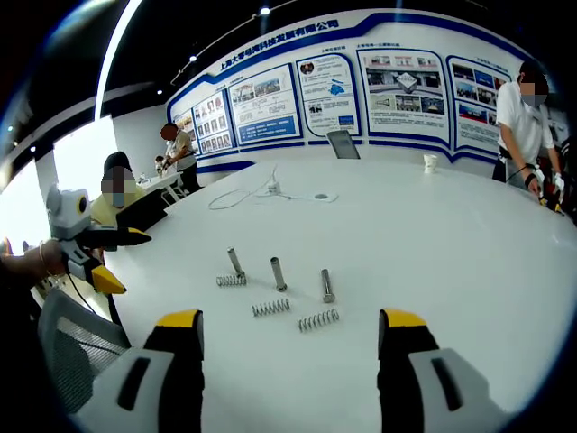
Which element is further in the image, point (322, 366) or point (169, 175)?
point (169, 175)

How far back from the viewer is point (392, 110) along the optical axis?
1.56 metres

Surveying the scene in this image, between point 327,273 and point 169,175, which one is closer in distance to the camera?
point 327,273

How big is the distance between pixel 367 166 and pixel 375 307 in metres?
0.80

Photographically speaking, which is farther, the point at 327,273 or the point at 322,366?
the point at 327,273

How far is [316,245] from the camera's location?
0.36 m

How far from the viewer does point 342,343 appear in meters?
0.18

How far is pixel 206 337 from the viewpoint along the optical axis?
0.677ft

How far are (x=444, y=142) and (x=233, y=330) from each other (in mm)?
2322

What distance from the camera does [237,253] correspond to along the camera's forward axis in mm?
375

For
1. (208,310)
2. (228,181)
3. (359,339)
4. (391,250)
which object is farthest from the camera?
(228,181)

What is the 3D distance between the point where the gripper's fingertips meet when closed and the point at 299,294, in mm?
146

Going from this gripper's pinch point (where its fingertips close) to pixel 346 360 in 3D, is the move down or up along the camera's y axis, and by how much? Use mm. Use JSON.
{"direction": "down", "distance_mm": 91}

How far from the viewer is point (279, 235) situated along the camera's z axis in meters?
0.41

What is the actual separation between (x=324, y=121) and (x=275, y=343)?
233.2cm

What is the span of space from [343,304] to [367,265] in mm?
89

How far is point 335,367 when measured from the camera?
158 millimetres

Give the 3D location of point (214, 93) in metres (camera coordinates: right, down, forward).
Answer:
(-1.356, -2.257, 2.539)

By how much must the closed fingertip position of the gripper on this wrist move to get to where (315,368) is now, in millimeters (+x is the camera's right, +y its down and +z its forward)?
(22, 97, 36)

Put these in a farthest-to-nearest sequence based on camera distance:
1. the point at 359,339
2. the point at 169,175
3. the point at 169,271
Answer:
the point at 169,175 > the point at 169,271 > the point at 359,339

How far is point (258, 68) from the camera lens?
1.98 metres

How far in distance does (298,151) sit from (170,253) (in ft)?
7.57

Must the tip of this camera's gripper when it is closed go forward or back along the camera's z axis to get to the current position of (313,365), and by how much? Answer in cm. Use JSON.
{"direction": "forward", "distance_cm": 4.0}

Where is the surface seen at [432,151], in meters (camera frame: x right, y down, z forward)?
(1.529, -0.781, 1.540)

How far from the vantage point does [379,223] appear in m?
0.40

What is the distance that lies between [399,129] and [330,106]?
84.0 cm

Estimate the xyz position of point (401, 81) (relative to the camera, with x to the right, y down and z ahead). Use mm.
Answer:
(1148, -1478, 1318)
